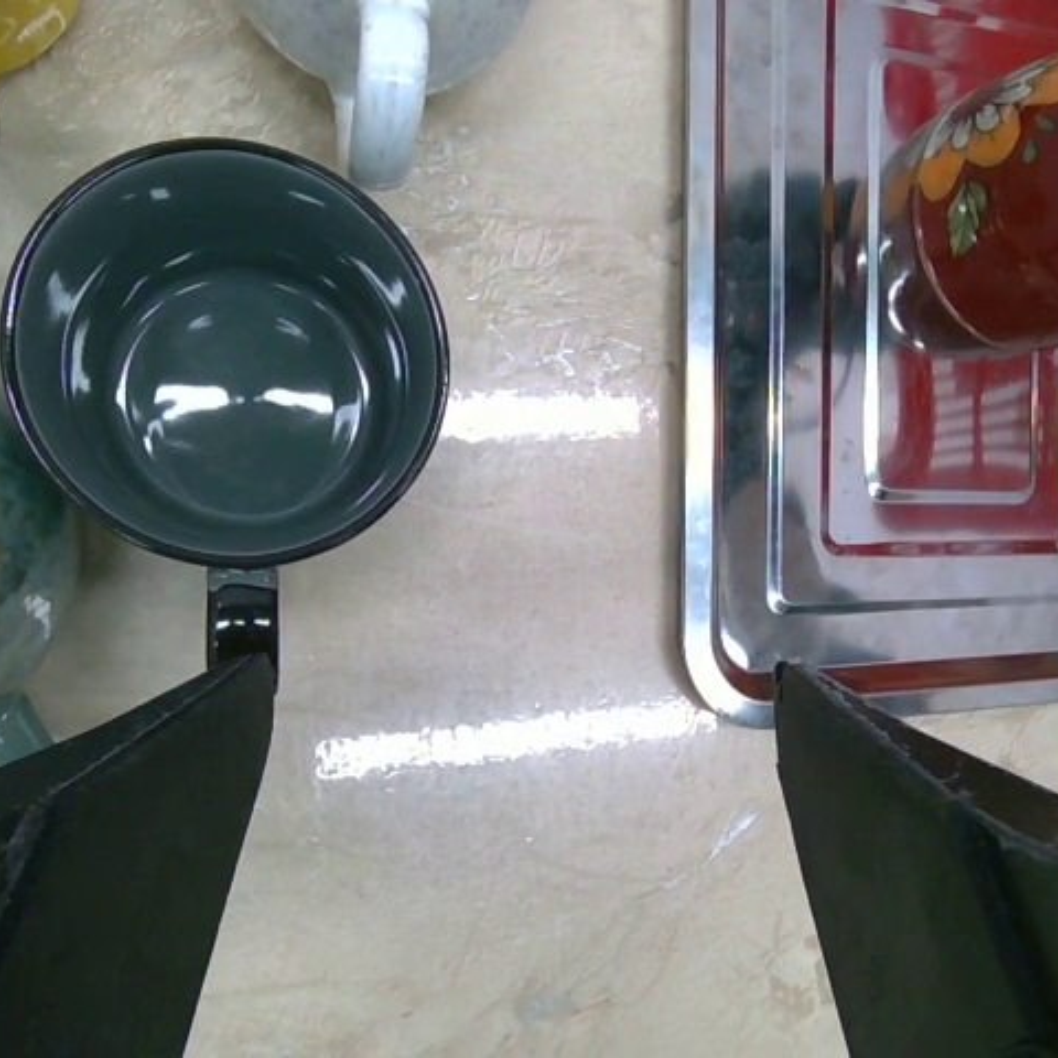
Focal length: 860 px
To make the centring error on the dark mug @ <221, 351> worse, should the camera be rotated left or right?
right
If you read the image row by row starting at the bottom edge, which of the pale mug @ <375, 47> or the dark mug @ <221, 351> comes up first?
the dark mug
